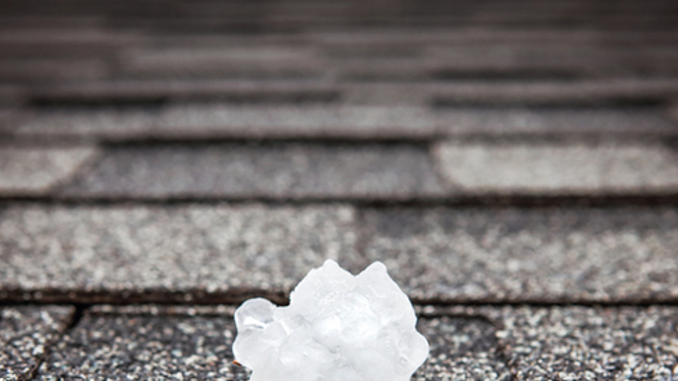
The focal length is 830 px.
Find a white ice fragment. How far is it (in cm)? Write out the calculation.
Location: (332, 341)
Opposite edges: (234, 351), (418, 333)
Apparent size = sqrt((418 - 234)**2 + (351 - 333)**2) = 185 px
True size ~ 5.0 cm
Distance = focal length * true size / apparent size = 830 * 5.0 / 185 = 22.4 cm
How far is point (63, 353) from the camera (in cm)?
24.3
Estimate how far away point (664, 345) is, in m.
0.246
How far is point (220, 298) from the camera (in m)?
0.271
